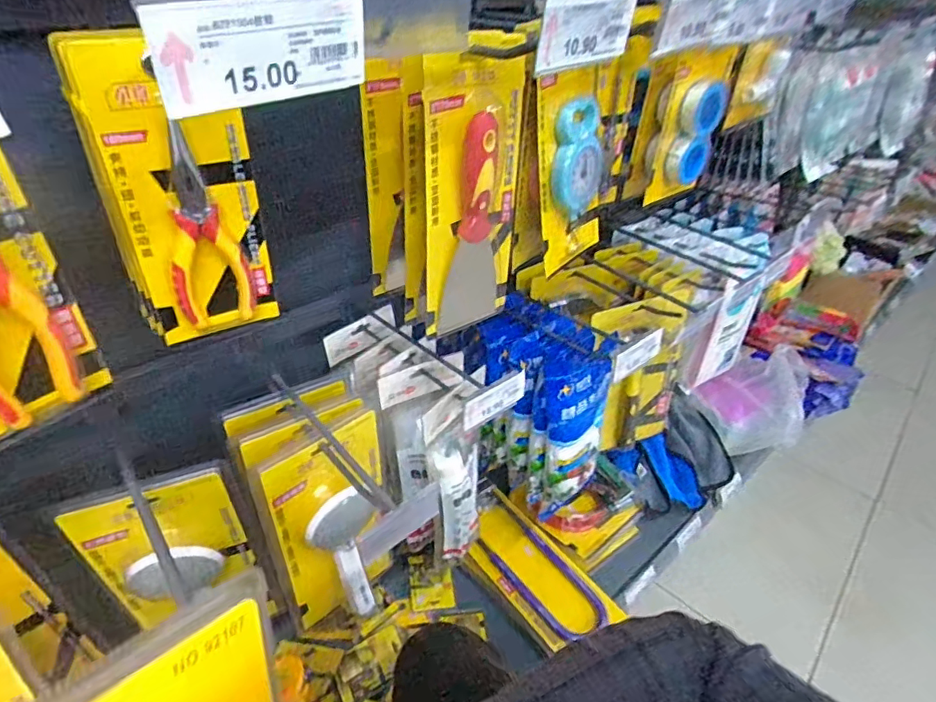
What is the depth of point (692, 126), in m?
0.597
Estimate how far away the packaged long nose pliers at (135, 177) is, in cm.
38.9
